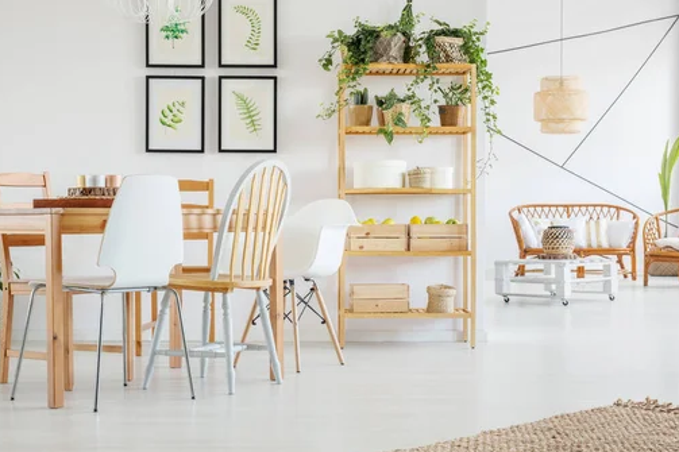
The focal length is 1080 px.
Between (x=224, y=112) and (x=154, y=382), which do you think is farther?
(x=224, y=112)

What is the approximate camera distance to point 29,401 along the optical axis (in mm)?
3940

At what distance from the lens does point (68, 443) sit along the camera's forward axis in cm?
321

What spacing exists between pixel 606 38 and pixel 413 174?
7065 mm

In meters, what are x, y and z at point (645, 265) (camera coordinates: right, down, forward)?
(2.87, 0.37, 10.08)

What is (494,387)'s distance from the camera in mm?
4249

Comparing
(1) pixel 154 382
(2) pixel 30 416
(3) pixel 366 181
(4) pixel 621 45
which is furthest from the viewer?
(4) pixel 621 45

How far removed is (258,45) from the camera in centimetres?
579

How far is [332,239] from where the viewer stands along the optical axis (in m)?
4.84

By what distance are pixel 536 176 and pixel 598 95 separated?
1.13 meters

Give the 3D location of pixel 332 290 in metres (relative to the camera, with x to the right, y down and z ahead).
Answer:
(-0.04, 0.35, 5.84)

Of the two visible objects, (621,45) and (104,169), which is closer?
(104,169)

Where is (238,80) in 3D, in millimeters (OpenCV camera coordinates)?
(-544, -784, 5778)

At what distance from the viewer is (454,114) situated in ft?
18.6

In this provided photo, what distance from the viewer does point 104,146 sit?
5790 millimetres

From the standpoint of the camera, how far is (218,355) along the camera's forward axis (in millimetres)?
4085

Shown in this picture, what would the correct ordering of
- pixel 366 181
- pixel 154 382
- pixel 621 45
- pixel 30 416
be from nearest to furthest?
pixel 30 416
pixel 154 382
pixel 366 181
pixel 621 45

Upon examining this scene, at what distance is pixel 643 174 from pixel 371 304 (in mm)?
7214

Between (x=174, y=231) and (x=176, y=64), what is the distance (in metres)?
2.03

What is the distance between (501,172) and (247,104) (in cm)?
666

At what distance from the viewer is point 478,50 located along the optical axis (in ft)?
18.5

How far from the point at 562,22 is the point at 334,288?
23.3ft

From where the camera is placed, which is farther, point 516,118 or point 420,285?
point 516,118
